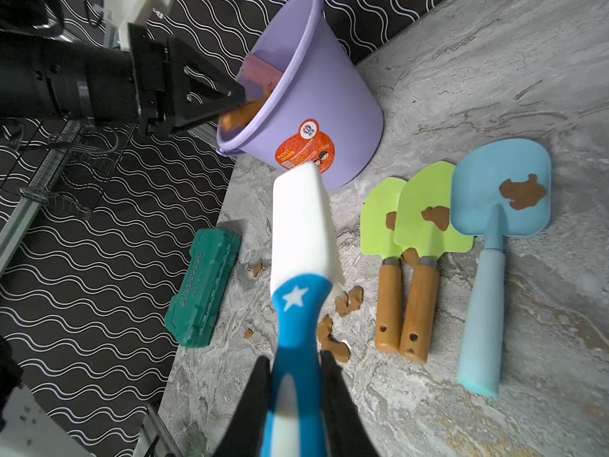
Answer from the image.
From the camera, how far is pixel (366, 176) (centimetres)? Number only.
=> 37.8
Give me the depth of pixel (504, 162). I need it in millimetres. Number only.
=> 242
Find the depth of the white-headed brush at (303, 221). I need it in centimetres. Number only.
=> 14.1
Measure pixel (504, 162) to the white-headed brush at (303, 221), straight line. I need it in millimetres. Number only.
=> 218
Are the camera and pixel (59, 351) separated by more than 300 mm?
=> yes
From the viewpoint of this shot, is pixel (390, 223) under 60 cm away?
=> yes
